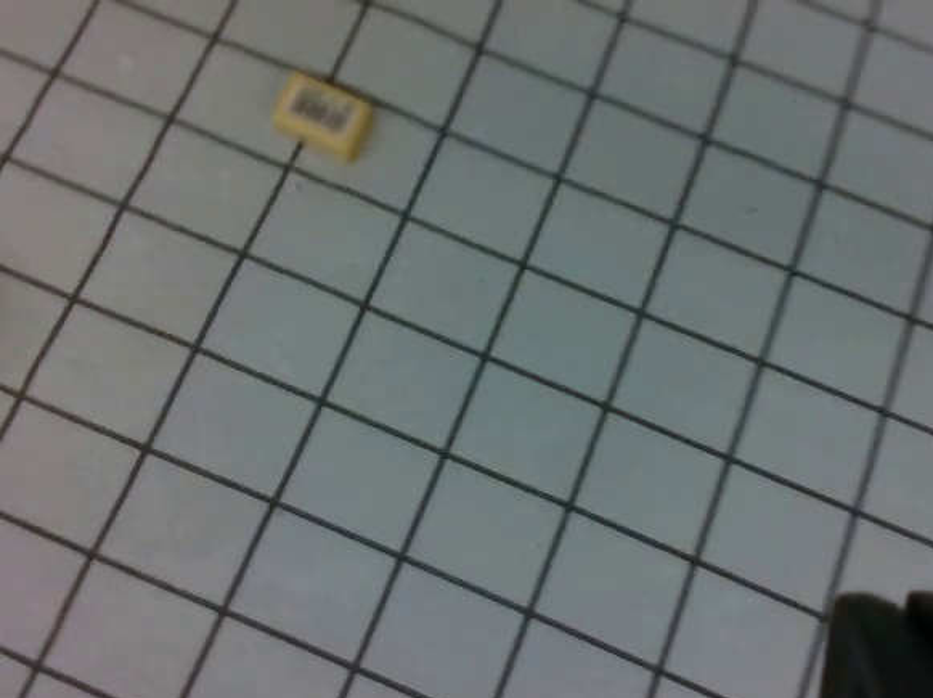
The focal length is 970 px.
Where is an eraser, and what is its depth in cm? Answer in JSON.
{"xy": [315, 111], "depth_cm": 39.7}
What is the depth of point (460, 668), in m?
0.35
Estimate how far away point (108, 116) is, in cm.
39.2
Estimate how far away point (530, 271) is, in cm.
39.2
